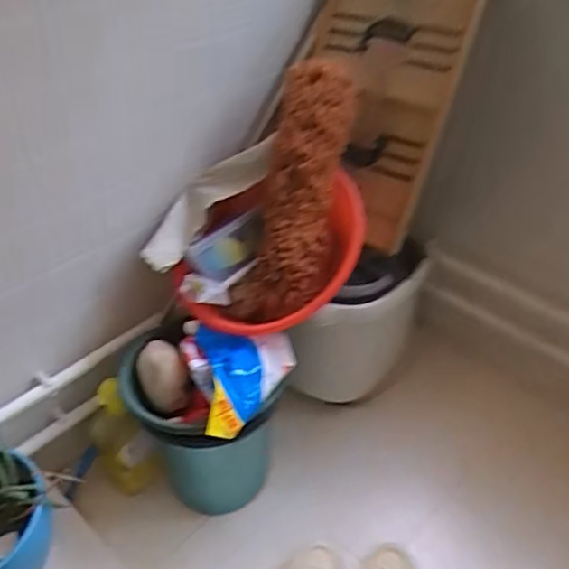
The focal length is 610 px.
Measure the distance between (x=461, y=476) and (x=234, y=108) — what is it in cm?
79.5

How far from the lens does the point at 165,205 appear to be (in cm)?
100.2

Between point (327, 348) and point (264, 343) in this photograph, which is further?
point (327, 348)

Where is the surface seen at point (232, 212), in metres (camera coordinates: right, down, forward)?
(-0.081, -0.112, 0.949)

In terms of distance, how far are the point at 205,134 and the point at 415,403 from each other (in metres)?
0.661

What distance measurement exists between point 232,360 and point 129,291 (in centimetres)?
28.8

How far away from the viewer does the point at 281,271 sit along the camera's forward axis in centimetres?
93.5

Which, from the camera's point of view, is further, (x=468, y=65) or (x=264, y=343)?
(x=468, y=65)

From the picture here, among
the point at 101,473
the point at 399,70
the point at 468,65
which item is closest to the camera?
the point at 399,70

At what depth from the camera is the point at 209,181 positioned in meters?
0.926

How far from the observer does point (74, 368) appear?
1004 mm

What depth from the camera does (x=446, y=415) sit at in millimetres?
1197

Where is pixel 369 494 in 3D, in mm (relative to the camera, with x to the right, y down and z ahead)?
(163, 402, 1166)

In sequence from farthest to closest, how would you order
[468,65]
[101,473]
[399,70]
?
[101,473] → [468,65] → [399,70]

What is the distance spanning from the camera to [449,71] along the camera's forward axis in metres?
0.886

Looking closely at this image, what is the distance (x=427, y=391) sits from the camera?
1.210 metres

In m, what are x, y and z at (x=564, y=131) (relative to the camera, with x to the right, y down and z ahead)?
(0.505, -0.276, 1.098)

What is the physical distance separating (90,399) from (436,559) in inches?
26.72

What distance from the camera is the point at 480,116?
1.091 metres

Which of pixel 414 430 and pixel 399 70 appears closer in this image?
pixel 399 70

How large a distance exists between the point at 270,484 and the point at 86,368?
0.397 m

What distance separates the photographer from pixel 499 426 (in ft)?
3.842

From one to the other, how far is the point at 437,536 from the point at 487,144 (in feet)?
2.390
